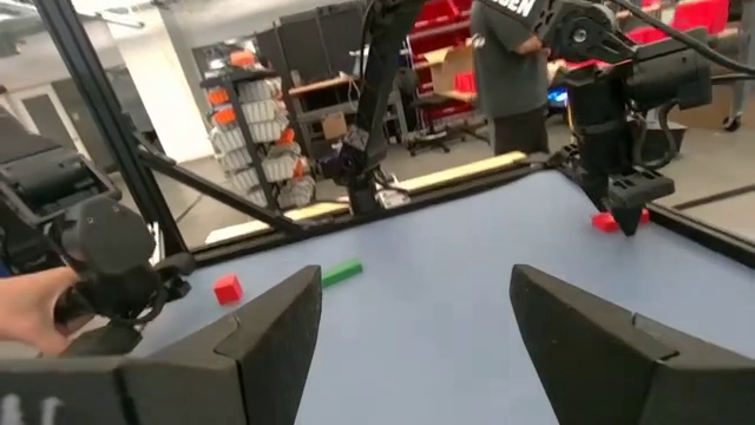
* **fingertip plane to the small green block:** 37.1 cm
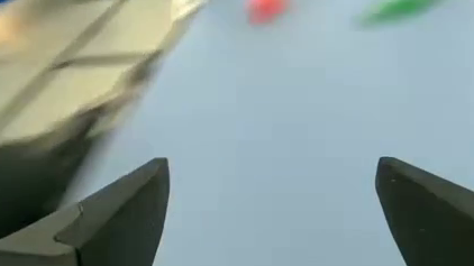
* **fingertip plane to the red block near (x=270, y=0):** 39.0 cm
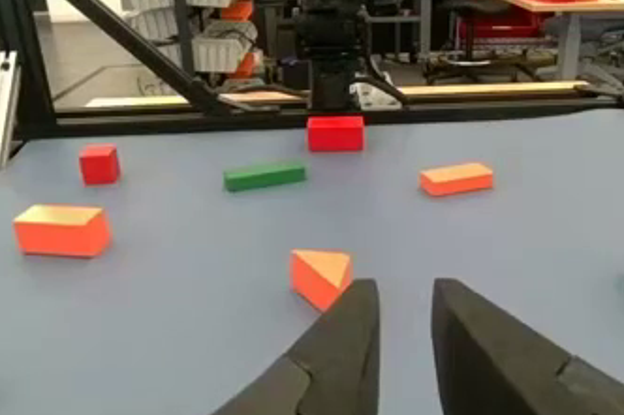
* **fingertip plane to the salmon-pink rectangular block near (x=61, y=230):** 30.5 cm
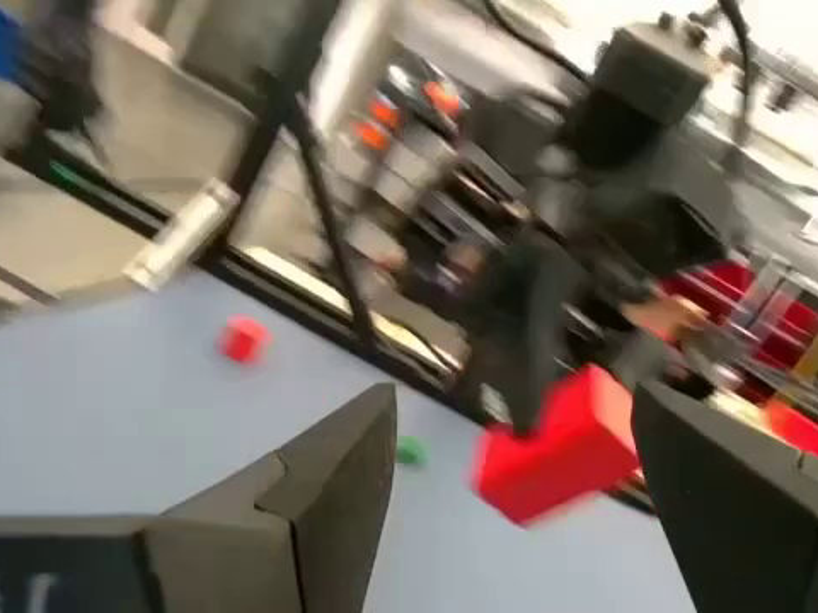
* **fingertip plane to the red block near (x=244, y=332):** 36.7 cm
